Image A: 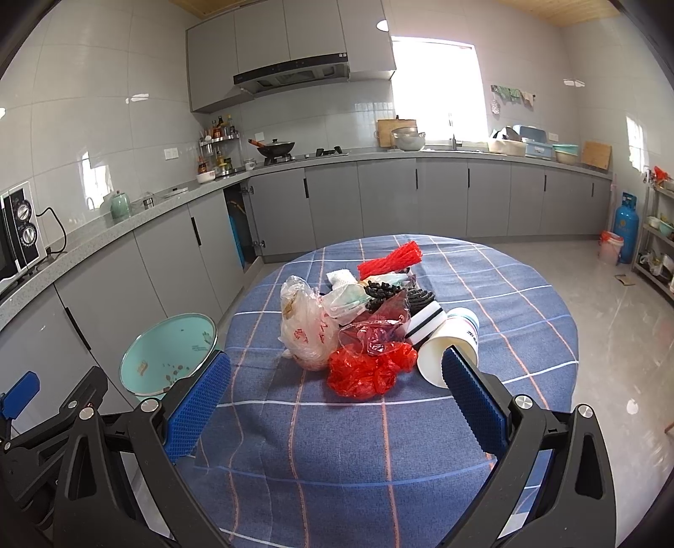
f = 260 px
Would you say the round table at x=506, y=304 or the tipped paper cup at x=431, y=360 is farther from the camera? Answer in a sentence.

The round table sits farther back.

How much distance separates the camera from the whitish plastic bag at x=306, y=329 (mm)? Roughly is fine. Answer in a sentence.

I'd estimate 261 millimetres.

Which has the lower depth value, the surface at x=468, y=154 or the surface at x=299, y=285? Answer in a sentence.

The surface at x=299, y=285 is nearer the lens.

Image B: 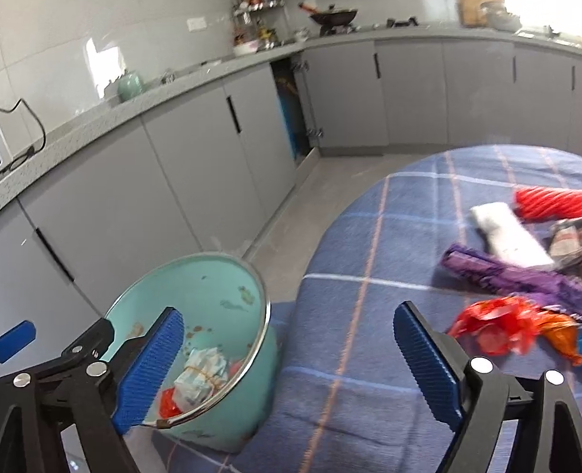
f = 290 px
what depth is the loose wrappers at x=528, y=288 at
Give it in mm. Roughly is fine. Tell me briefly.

Roughly 185 millimetres.

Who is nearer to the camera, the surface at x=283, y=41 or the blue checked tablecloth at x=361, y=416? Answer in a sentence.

The blue checked tablecloth at x=361, y=416 sits closer.

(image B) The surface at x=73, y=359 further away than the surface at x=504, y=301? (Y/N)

N.

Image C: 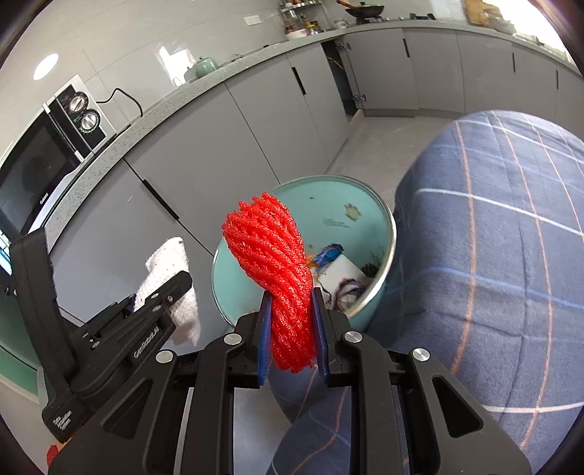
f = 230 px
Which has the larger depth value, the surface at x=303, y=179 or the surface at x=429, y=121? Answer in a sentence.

The surface at x=429, y=121 is further away.

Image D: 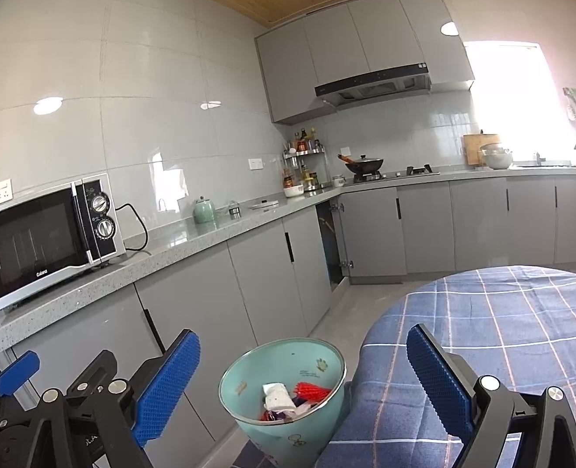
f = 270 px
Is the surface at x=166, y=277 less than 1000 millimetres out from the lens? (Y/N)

Y.

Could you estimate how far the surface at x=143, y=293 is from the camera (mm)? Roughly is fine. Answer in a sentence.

The camera is 642 millimetres from the surface at x=143, y=293.

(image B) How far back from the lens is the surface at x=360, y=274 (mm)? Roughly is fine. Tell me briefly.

Close to 249 millimetres.

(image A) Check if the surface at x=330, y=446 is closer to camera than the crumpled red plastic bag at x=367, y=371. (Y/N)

Y.

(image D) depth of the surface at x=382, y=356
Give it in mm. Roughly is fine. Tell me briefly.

Depth: 360 millimetres.

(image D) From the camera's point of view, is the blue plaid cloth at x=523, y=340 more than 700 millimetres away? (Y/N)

N.

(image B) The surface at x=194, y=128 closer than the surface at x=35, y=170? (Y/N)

N.

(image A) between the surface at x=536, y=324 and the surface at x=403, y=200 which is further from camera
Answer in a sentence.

The surface at x=403, y=200 sits farther back.

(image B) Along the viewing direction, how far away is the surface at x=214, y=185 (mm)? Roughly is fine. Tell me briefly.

About 967 millimetres.

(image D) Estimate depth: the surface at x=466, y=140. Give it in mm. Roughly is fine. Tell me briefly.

1772 millimetres from the camera.

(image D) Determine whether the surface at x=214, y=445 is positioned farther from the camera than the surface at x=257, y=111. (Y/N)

N.

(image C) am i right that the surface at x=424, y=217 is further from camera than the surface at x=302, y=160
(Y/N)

N.

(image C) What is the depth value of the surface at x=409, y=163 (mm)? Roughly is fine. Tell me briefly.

1096 millimetres.

